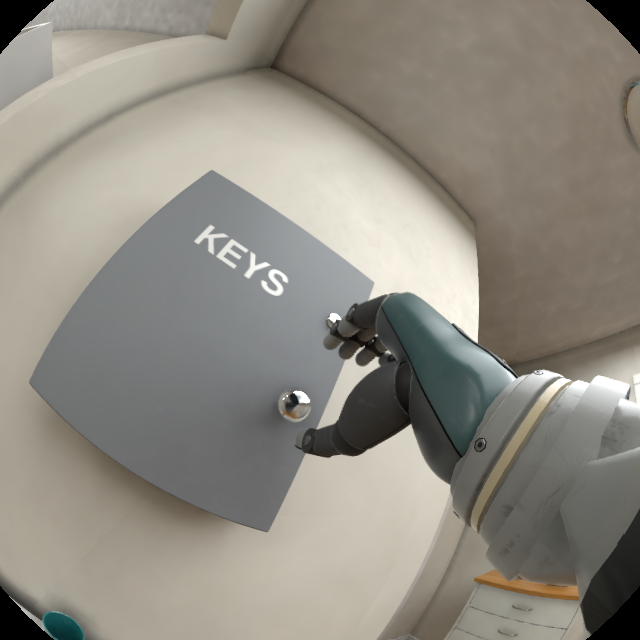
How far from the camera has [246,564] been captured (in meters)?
0.227

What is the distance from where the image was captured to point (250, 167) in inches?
17.37

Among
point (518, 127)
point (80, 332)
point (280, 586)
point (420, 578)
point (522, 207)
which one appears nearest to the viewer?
point (80, 332)

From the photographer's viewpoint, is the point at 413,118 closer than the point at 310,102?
No

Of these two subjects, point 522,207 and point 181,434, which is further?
point 522,207

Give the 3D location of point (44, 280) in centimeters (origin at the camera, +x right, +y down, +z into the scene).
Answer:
(-40.9, -5.9, 20.5)

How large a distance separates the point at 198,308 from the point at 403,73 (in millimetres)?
1047

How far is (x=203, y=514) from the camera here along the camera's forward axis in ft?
0.769

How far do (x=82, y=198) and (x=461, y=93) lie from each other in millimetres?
1146

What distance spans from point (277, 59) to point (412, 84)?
57.2 centimetres

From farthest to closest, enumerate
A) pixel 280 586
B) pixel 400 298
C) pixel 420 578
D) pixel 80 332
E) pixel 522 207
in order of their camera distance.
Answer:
pixel 420 578 → pixel 522 207 → pixel 280 586 → pixel 80 332 → pixel 400 298

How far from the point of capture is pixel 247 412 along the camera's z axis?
23.0 cm

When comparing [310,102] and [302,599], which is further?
[310,102]

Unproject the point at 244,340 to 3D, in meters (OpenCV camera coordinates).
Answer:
(-0.078, 0.021, 0.251)

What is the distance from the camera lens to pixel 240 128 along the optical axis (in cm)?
46.8

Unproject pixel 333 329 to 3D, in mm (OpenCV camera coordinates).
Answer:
(11, 8, 202)

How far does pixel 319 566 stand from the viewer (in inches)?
10.50

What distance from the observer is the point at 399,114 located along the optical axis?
719mm

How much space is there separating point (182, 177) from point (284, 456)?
1.566 ft

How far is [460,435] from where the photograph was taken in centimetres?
6.0

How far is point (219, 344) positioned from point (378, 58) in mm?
1084

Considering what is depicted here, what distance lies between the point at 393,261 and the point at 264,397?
0.435 metres

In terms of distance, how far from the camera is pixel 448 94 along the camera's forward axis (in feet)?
1.855
